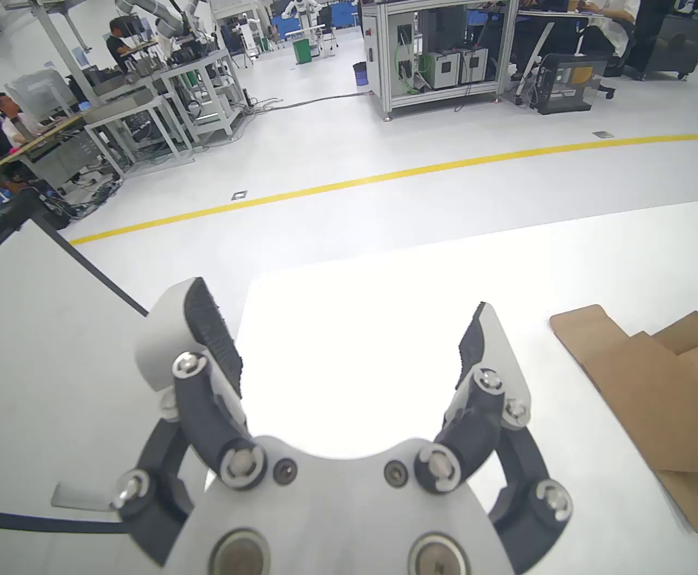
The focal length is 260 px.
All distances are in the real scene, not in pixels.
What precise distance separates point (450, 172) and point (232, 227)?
1565mm

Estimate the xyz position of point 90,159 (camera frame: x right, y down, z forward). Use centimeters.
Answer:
(-288.9, -151.9, 278.6)

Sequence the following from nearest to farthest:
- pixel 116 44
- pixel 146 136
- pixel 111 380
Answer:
pixel 111 380 → pixel 146 136 → pixel 116 44

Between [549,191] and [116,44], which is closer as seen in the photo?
[549,191]

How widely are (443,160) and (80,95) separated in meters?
4.044

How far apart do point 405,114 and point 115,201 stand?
10.228 feet

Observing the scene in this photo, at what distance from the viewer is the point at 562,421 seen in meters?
0.253

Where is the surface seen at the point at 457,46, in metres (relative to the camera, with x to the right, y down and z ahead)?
(1.206, -2.513, 2.490)

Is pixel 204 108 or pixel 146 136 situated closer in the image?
pixel 204 108

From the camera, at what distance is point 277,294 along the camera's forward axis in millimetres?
433

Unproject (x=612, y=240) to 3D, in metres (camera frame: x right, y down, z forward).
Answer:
(0.439, -0.081, 0.389)

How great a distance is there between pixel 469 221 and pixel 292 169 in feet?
5.030

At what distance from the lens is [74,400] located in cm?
36.6

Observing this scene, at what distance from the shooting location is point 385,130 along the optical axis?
242.6 centimetres

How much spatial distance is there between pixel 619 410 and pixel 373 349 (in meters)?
0.268

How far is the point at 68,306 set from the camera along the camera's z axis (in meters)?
0.382

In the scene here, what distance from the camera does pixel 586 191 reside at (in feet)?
4.718

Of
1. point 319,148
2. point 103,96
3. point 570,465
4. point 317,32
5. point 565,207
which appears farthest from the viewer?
point 317,32

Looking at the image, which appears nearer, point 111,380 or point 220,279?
point 111,380

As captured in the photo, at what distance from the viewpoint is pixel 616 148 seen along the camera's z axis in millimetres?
1678

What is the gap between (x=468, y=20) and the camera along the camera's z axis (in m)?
2.622

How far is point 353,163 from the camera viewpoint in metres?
2.097

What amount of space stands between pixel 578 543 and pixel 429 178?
74.82 inches
